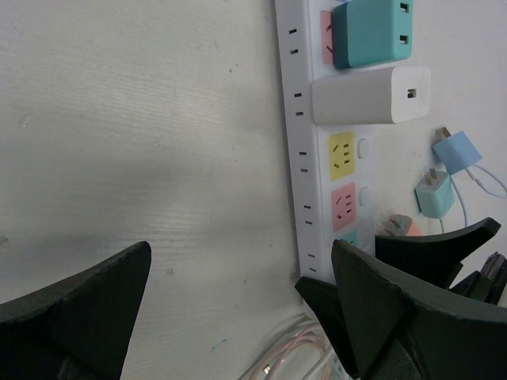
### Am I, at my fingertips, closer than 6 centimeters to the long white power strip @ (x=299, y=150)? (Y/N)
N

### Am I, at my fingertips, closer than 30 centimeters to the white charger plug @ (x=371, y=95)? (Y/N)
Y

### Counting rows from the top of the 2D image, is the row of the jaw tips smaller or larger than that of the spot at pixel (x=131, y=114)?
larger

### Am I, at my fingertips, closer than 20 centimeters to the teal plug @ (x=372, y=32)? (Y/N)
Y

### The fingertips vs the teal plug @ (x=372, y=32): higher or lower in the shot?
lower

